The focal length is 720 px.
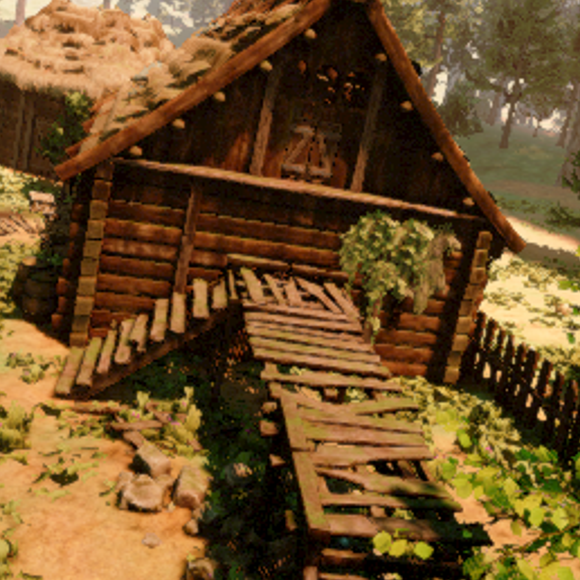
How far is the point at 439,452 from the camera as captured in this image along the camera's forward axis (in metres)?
12.4

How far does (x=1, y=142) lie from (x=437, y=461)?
2179 cm

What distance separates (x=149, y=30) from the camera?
89.3 feet

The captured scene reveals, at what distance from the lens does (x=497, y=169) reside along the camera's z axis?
42918 millimetres

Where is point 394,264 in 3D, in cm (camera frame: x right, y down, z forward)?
(211, -60, 1472)

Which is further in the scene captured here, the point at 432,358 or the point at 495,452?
the point at 432,358

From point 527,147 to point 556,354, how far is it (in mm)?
33573

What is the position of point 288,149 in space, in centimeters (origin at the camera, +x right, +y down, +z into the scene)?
(-3, -282, 1392)

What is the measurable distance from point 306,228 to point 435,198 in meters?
2.83

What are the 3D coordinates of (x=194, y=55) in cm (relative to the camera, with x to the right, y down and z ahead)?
(-235, -579, 1695)

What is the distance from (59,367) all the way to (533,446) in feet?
27.9

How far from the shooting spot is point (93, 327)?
14019mm

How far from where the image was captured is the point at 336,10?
13.1 m

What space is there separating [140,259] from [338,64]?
533 cm

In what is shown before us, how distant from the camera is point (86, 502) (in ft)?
29.8

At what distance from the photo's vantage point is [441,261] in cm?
1494

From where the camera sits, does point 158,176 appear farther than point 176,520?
Yes

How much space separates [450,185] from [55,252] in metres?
10.1

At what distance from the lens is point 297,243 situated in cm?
1422

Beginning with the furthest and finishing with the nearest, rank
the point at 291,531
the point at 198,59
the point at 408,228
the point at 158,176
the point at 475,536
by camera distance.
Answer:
1. the point at 198,59
2. the point at 408,228
3. the point at 158,176
4. the point at 475,536
5. the point at 291,531

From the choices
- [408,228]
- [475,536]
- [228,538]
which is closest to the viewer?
[475,536]

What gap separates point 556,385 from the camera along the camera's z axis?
1302cm

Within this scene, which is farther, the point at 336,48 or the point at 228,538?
the point at 336,48
